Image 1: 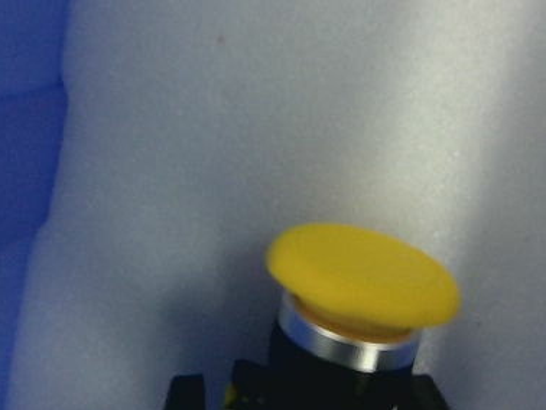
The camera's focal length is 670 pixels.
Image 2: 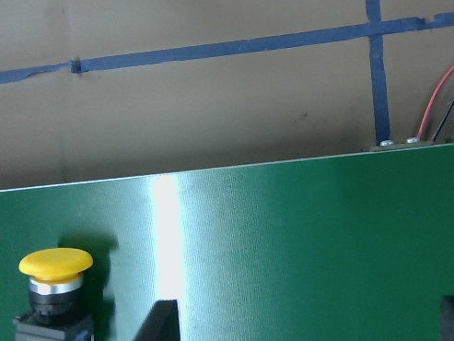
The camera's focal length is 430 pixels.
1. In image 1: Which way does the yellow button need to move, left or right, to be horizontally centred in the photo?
left
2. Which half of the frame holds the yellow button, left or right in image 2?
left
